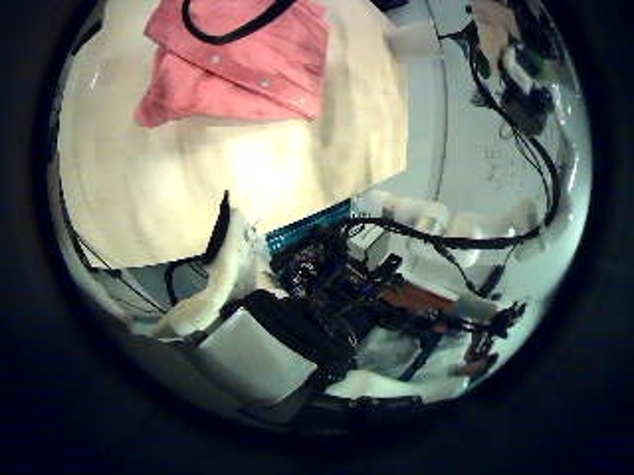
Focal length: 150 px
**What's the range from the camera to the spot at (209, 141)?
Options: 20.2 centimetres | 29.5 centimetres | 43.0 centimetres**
20.2 centimetres

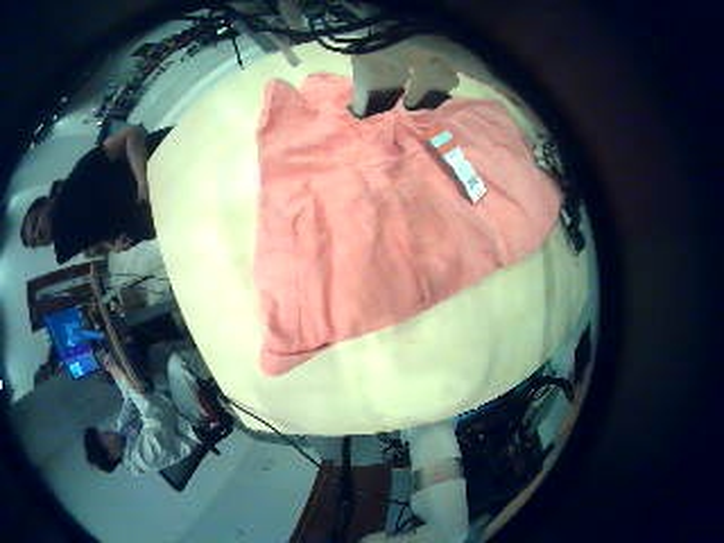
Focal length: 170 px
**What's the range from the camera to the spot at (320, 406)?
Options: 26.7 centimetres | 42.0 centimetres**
26.7 centimetres

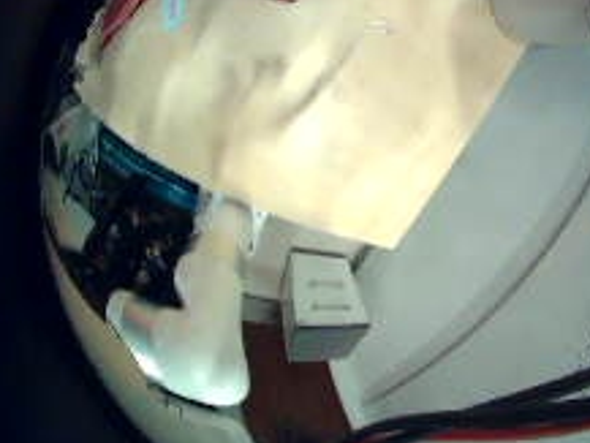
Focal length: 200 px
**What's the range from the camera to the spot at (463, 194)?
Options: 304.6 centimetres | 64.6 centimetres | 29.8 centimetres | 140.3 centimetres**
64.6 centimetres

